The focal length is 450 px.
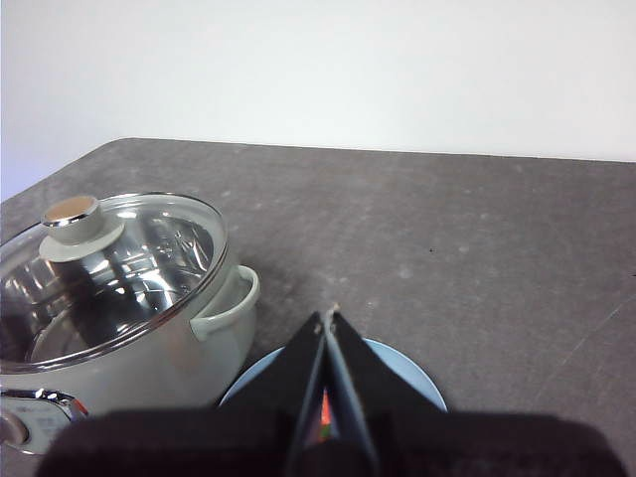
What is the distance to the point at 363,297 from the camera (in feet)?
1.71

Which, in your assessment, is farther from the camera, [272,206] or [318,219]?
[272,206]

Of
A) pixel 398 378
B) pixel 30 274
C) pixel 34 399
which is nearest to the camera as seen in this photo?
pixel 398 378

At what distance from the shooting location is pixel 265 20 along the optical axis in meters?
0.78

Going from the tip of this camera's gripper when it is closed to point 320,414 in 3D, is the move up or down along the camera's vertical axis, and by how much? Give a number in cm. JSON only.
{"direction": "down", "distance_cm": 2.0}

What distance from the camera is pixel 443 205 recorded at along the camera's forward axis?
2.156ft

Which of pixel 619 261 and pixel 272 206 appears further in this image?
pixel 272 206

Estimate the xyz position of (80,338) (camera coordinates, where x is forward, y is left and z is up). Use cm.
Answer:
(45.0, 24.5, -10.1)

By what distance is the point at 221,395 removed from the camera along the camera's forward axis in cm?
40.3

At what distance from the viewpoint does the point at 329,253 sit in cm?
59.5

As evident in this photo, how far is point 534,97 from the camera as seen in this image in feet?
2.30

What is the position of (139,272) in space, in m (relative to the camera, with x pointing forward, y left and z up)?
(0.489, 0.203, -0.039)

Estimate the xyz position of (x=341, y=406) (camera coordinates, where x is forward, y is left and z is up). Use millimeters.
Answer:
(98, -3, -37)

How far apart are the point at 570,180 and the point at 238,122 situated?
61.7 centimetres

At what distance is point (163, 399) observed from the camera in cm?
35.1

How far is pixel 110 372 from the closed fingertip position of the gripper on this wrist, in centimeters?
24.8

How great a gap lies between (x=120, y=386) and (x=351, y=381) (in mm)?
292

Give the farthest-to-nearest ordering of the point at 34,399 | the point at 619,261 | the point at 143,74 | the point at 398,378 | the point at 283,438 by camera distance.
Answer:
1. the point at 143,74
2. the point at 619,261
3. the point at 34,399
4. the point at 398,378
5. the point at 283,438

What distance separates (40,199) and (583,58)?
933 millimetres

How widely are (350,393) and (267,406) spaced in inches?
0.67

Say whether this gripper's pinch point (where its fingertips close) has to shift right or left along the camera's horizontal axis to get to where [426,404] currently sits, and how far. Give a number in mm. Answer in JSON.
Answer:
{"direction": "right", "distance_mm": 19}

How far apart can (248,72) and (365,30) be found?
23.9 cm

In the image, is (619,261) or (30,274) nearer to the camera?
(30,274)

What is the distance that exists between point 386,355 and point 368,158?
468mm

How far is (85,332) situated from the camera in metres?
0.46

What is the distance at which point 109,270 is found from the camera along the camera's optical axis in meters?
0.47

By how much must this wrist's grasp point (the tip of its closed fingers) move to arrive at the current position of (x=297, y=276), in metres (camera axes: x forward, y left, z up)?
(0.430, 0.036, -0.024)
